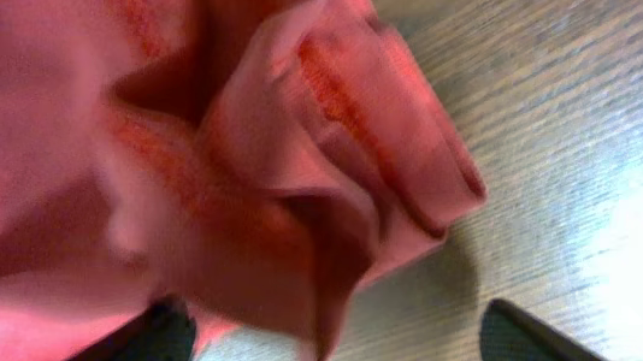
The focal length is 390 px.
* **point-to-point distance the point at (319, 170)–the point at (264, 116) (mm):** 17
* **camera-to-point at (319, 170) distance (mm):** 89
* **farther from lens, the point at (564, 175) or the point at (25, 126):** point at (25, 126)
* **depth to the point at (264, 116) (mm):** 87
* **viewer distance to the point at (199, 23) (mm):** 101
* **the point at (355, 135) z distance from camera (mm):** 88
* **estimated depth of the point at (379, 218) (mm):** 92
